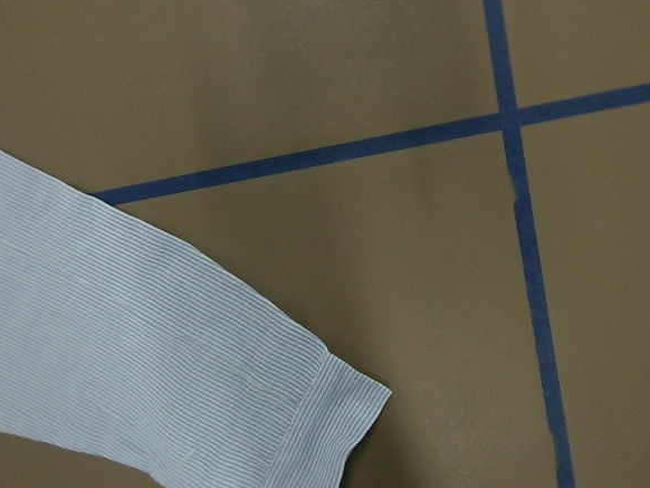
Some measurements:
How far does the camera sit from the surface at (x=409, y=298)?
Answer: ~29.8 cm.
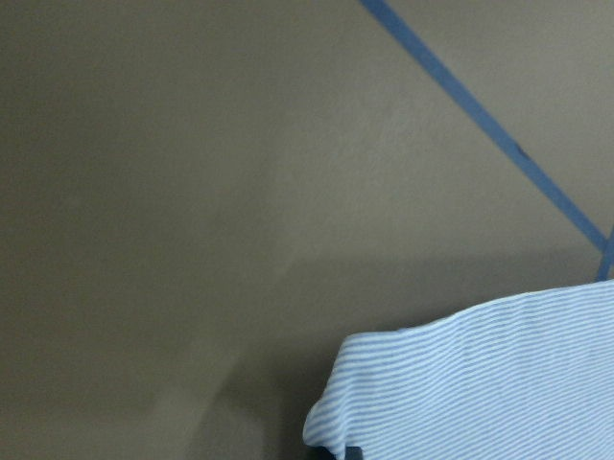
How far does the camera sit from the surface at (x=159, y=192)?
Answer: ~15.8 cm.
